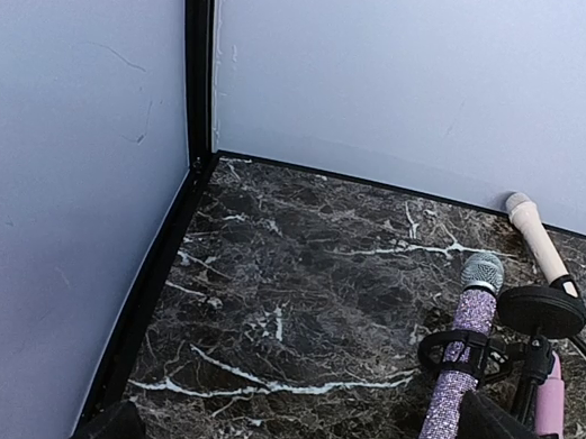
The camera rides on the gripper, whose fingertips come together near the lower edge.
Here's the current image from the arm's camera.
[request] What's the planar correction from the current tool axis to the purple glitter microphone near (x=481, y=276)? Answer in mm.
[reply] It's 198 mm to the right and 116 mm down in the gripper's frame.
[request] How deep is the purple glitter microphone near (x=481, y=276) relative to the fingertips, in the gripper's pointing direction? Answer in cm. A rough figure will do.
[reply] 25 cm ahead.
